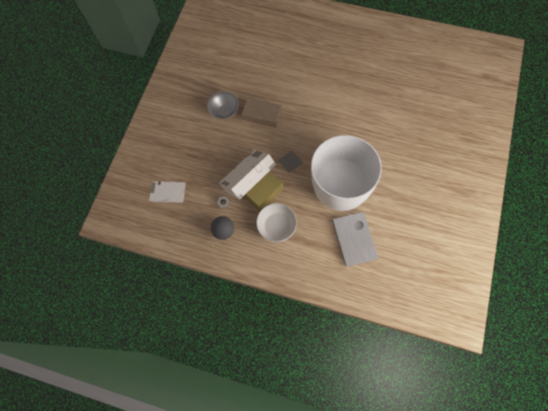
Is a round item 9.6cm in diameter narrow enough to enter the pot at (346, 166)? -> yes
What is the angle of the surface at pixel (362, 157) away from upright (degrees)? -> 7°
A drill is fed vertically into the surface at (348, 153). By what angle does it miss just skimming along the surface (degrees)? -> 7°
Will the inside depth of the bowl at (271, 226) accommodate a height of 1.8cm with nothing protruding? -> yes
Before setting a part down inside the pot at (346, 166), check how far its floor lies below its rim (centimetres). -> 10.4cm
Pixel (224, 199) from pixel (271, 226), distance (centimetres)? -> 13.5cm
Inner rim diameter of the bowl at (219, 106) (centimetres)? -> 7.9cm
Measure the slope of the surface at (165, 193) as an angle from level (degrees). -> 0°
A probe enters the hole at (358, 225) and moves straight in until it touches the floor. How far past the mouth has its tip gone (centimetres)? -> 0.8cm
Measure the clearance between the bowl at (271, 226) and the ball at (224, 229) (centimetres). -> 5.4cm
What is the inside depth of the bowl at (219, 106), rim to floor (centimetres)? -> 2.8cm
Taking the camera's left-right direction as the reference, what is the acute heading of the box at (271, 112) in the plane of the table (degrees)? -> 16°
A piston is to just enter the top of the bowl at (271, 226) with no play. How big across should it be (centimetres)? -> 9.2cm
